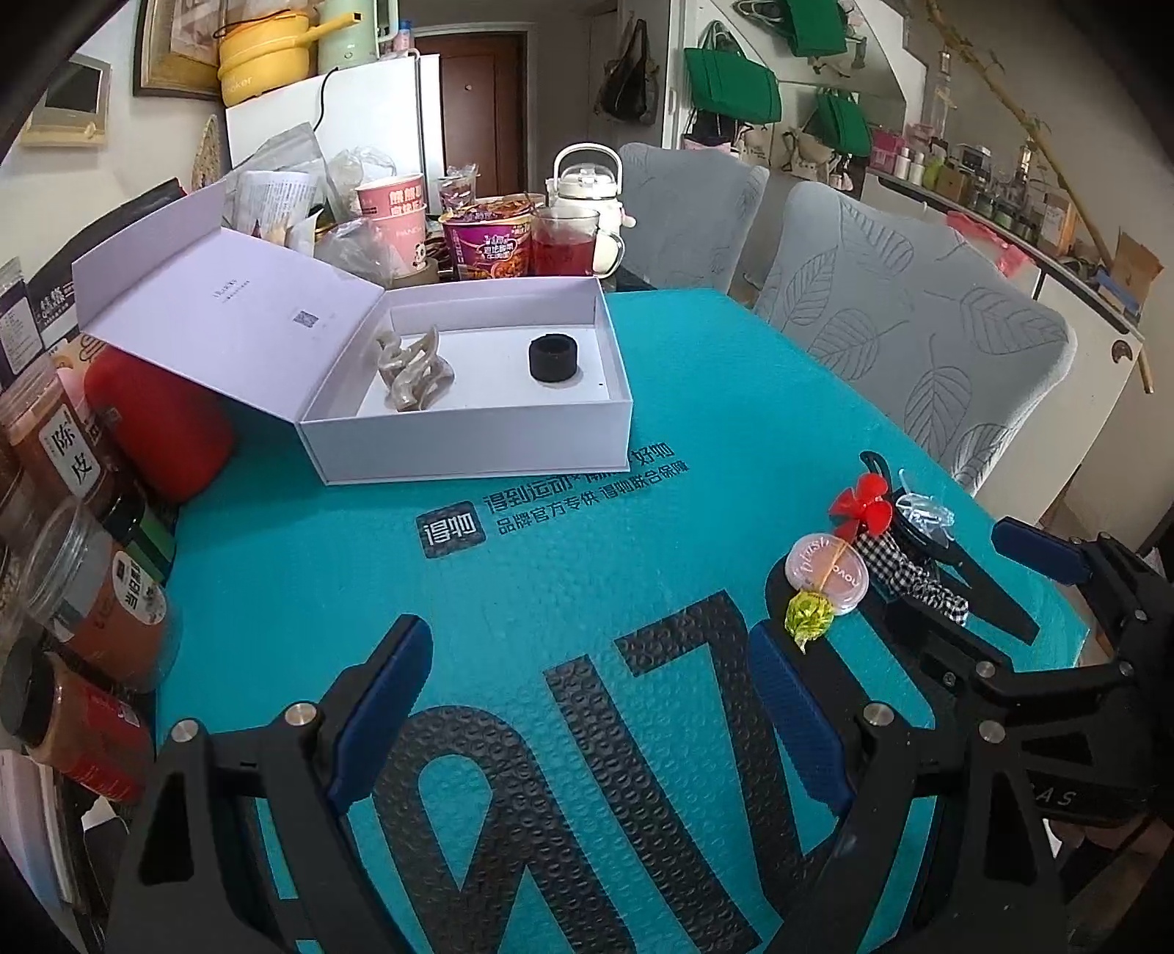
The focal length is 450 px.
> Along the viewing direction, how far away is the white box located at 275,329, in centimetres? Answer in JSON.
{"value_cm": 27.3}
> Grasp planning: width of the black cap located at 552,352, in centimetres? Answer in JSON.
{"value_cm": 4.0}
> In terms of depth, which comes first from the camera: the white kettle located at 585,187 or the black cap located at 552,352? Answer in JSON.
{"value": "black cap"}
